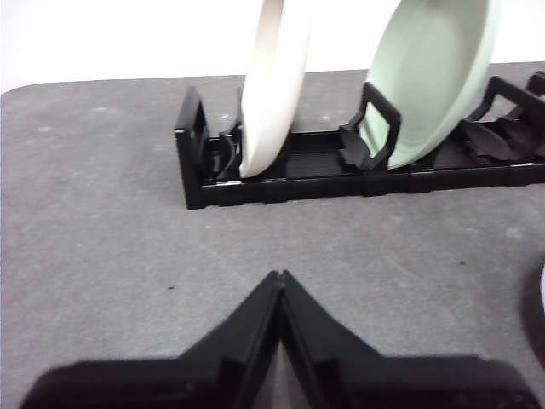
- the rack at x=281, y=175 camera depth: 36.0 centimeters.
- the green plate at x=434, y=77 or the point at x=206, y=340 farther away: The green plate at x=434, y=77.
